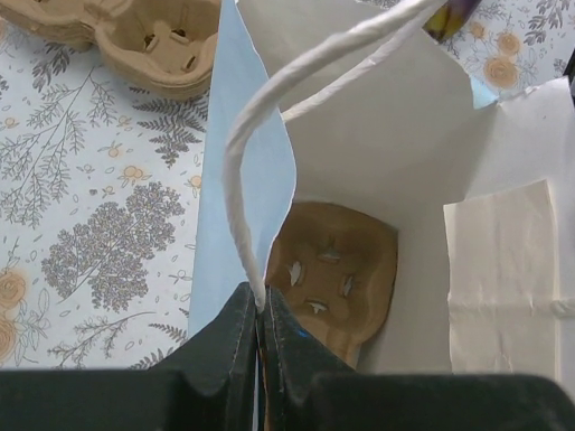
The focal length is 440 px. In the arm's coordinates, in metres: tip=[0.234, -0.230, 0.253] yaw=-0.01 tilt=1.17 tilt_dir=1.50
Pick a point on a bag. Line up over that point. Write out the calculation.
Bag: at (363, 138)
Spot straight below the gripper: (224, 341)
Offset right in the picture ~ 0.069 m
Offset up in the picture ~ 0.107 m
Picture right, in the arm's axes = (cos(yaw), sin(yaw)) = (cos(-0.01), sin(-0.01)) = (1.000, -0.010)
Picture up, in the arm's axes = (-sin(yaw), cos(yaw)) = (0.010, 1.000)
Move = offset right * picture right + offset up * picture up = 0.069 * (1.000, -0.010) + 0.107 * (0.010, 1.000) = (0.070, 0.106) m
Target = tip + move = (0.234, -0.230) + (0.070, 0.106) = (0.304, -0.124) m
Distance to move = sqrt(0.070**2 + 0.106**2) = 0.127 m
Lined up before moving (within 0.02 m)? 0.127 >= 0.02, so no
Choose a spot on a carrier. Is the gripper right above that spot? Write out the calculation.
Carrier: at (335, 278)
Spot straight below the gripper: (224, 341)
Offset right in the picture ~ 0.078 m
Offset up in the picture ~ 0.043 m
Picture right, in the arm's axes = (cos(yaw), sin(yaw)) = (cos(-0.01), sin(-0.01)) = (1.000, -0.010)
Picture up, in the arm's axes = (-sin(yaw), cos(yaw)) = (0.010, 1.000)
Move = offset right * picture right + offset up * picture up = 0.078 * (1.000, -0.010) + 0.043 * (0.010, 1.000) = (0.078, 0.042) m
Target = tip + move = (0.234, -0.230) + (0.078, 0.042) = (0.312, -0.188) m
Distance to move = sqrt(0.078**2 + 0.042**2) = 0.089 m
Lined up (within 0.02 m)? 0.089 >= 0.02, so no
